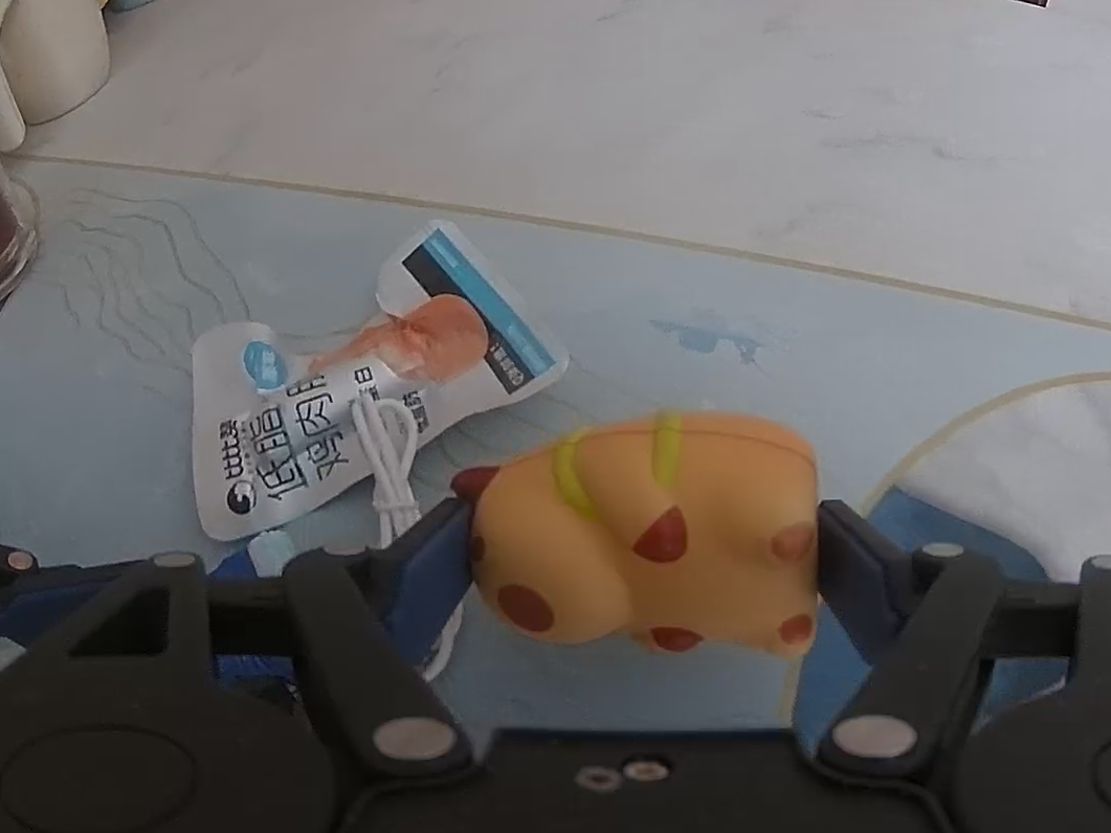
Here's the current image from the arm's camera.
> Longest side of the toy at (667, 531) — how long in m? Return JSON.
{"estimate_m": 0.057}
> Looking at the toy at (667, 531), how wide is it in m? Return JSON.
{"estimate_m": 0.037}
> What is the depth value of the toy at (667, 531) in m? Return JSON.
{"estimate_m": 0.121}
